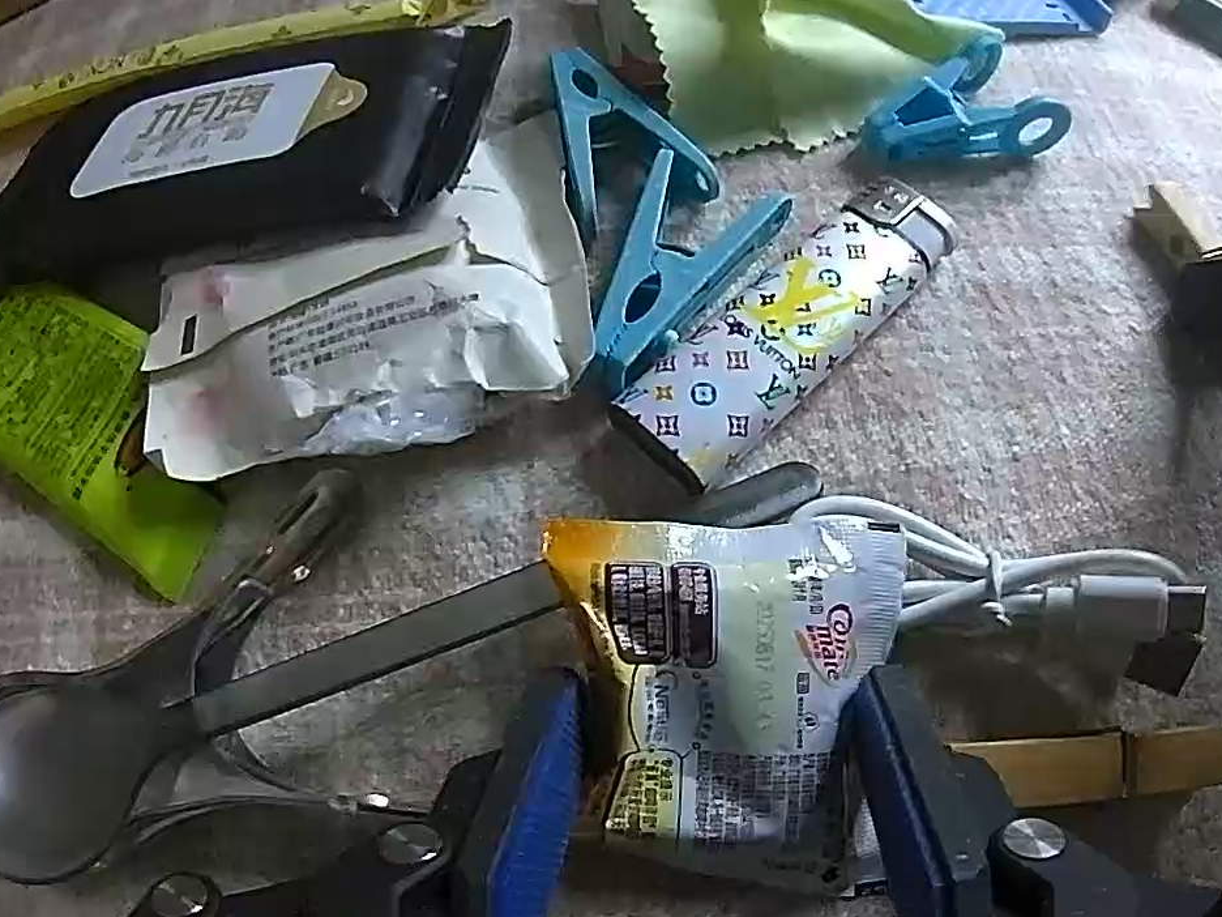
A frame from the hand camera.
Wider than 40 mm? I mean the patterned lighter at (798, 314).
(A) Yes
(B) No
B
